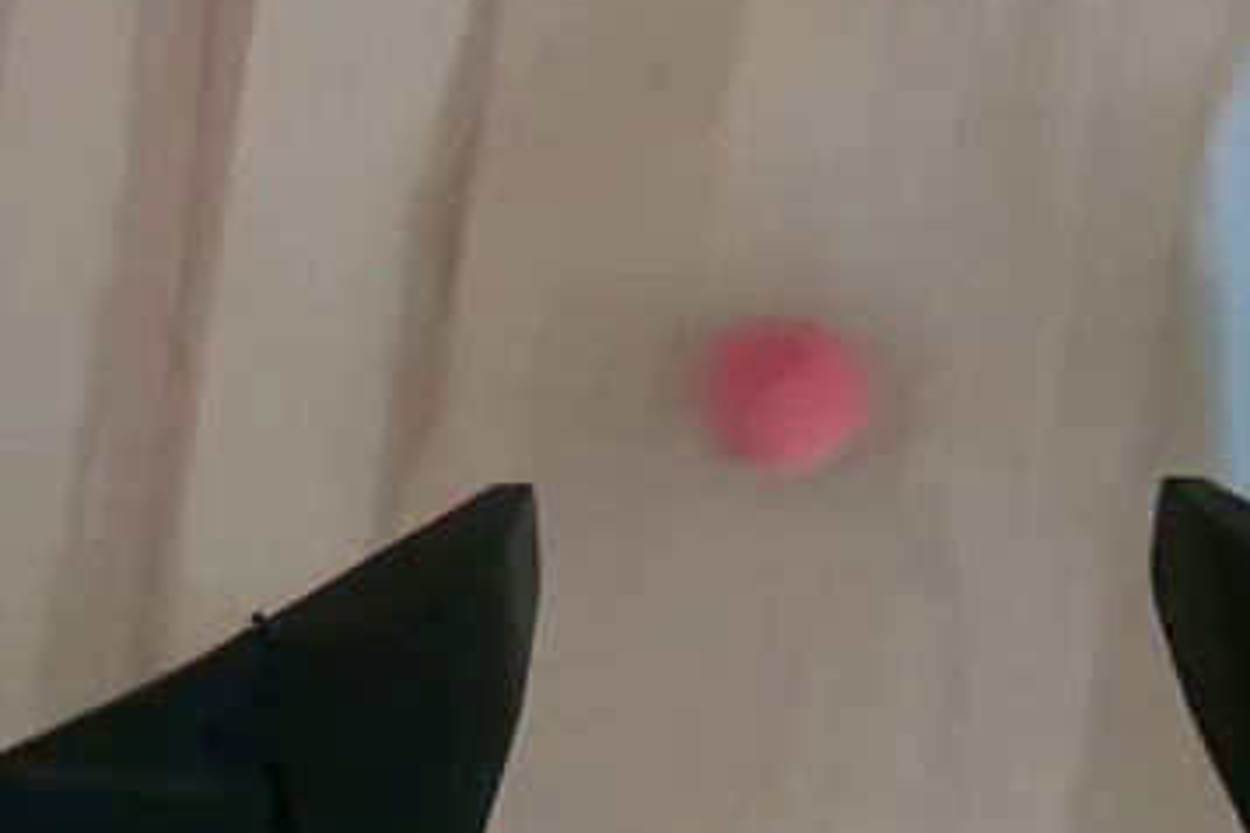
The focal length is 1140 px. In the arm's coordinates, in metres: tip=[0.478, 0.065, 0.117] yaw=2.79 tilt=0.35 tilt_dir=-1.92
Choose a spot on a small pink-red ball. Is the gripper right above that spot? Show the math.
Small pink-red ball: at (779, 393)
Spot straight below the gripper: (790, 435)
Offset right in the image ~ -0.003 m
Offset up in the image ~ 0.008 m
Image right, in the arm's axes = (cos(yaw), sin(yaw)) = (cos(2.79), sin(2.79)) = (-0.939, 0.344)
Image up, in the arm's axes = (-sin(yaw), cos(yaw)) = (-0.344, -0.939)
Move = offset right * image right + offset up * image up = -0.003 * (-0.939, 0.344) + 0.008 * (-0.344, -0.939) = (0.000, -0.009) m
New position = tip + move = (0.478, 0.065) + (0.000, -0.009) = (0.478, 0.056) m
Distance to move = sqrt(0.000**2 + (-0.009)**2) = 0.009 m
Lined up (within 0.02 m)? 0.009 < 0.02, so yes
